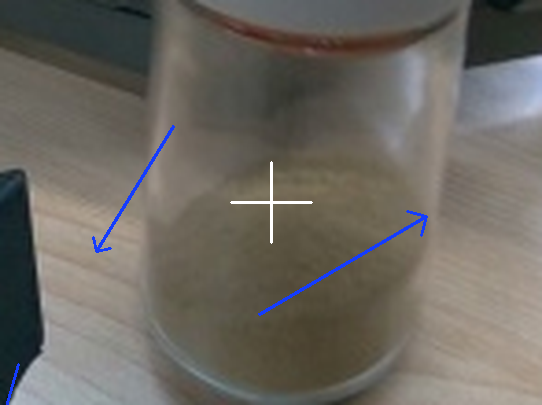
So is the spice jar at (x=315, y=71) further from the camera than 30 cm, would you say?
No
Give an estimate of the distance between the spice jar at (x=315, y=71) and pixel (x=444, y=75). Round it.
3 cm
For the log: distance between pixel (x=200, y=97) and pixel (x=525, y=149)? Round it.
15 cm
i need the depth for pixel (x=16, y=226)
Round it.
9 cm
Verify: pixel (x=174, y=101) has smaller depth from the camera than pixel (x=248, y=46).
No
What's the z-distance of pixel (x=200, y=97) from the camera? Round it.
13 cm
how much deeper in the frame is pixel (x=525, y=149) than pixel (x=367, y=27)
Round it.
14 cm
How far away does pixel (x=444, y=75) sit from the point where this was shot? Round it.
13 cm
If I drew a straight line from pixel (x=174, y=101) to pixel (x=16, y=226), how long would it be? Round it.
5 cm
